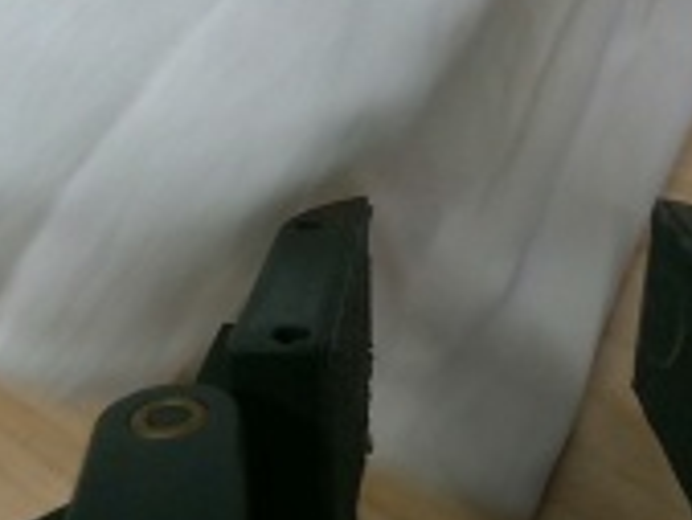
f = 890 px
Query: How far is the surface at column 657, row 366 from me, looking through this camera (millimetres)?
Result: 95 mm.
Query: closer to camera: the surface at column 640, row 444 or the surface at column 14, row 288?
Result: The surface at column 640, row 444.
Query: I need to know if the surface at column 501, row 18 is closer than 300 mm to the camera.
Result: Yes.
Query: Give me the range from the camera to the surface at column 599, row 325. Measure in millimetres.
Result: 121 mm.
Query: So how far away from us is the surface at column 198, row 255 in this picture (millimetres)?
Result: 135 mm.
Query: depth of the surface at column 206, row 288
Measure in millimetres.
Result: 137 mm.
